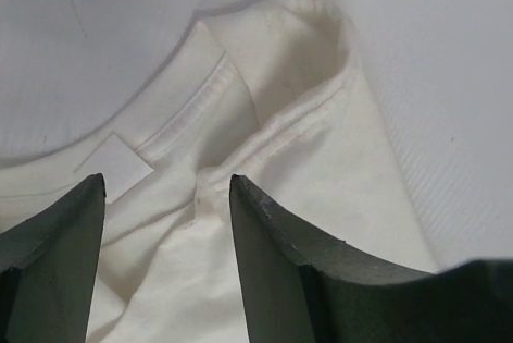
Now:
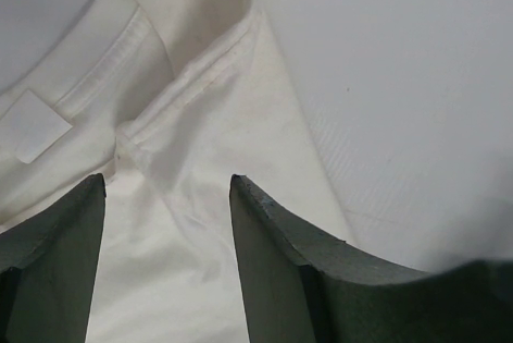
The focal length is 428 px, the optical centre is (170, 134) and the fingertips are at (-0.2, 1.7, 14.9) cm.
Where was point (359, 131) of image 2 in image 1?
[462, 183]
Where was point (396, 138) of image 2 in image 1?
[508, 192]
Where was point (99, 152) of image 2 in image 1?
[179, 195]
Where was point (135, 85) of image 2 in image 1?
[218, 132]
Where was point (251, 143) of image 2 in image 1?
[338, 195]
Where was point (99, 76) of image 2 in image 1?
[182, 123]
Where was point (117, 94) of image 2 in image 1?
[200, 140]
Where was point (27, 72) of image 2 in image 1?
[112, 117]
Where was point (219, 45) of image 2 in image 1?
[309, 98]
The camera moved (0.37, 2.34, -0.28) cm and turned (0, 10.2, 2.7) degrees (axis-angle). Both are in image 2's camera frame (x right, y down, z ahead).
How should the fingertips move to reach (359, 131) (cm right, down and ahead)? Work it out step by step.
Match in image 1: (462, 183)
Lens distortion: small
Without the rotation = (462, 183) rotated by (0, -10.2, -2.7) degrees = (363, 168)
Disparity in y = 168 - 131 = 37 px
Pixels from centre = 168 - 134 = 34 px
Depth = (focal length * move down - pixels from centre * move ahead) / disparity = (428 * 2.34 - 34 * (-0.28)) / 37 = (1001.52 - (-9.52)) / 37 = 1011.04 / 37 = 27.3 cm
Right of the camera = (x - centre x) * depth / focal length = (359 - 170) * 27.3 / 428 = 12.1 cm
Down from the camera = (y - centre y) * depth / focal length = (131 - 134) * 27.3 / 428 = -0.2 cm
From the fingertips = (right, down, depth) - fingertips = (12.1, -0.2, 27.3) - (-0.2, 1.7, 14.9) = (12.3, -1.9, 12.4) cm
Between the fingers? no
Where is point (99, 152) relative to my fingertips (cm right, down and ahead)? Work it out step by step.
Match in image 1: (179, 195)
Lens distortion: small
Without the rotation = (179, 195) rotated by (0, -10.2, -2.7) degrees = (105, 197)
Disparity in y = 197 - 152 = 45 px
Pixels from centre = 197 - 134 = 63 px
Depth = (focal length * move down - pixels from centre * move ahead) / disparity = (428 * 2.34 - 63 * (-0.28)) / 45 = (1001.52 - (-17.64)) / 45 = 1019.16 / 45 = 22.6 cm
Right of the camera = (x - centre x) * depth / focal length = (99 - 170) * 22.6 / 428 = -3.7 cm
Down from the camera = (y - centre y) * depth / focal length = (152 - 134) * 22.6 / 428 = 1.0 cm
From the fingertips = (right, down, depth) - fingertips = (-3.7, 1.0, 22.6) - (-0.2, 1.7, 14.9) = (-3.5, -0.7, 7.7) cm
Between the fingers? no
